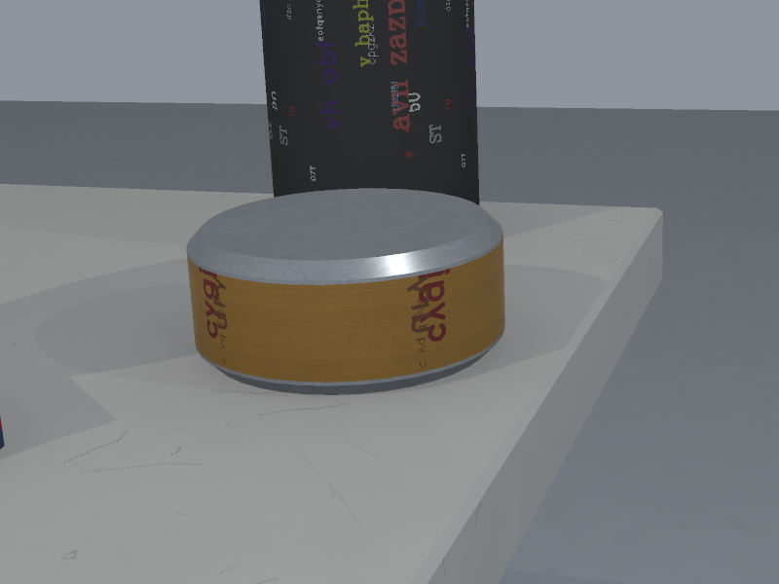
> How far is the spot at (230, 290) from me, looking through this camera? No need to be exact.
337 millimetres from the camera.
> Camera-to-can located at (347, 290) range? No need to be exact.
The depth is 326 millimetres.
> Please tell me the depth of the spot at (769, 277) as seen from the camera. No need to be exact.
2795 millimetres or so.
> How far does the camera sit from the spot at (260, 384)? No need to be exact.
Estimated at 342 millimetres.
